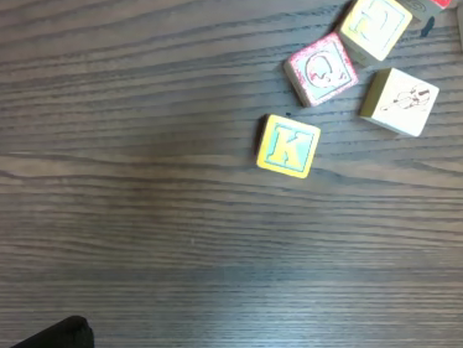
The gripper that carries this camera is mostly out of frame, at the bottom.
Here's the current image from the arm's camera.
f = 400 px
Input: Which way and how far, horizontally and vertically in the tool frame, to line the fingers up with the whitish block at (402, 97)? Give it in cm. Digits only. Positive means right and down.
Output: 6.2, -2.4
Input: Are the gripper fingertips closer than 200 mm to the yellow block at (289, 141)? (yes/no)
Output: yes
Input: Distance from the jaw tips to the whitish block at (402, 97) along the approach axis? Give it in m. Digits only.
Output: 0.154
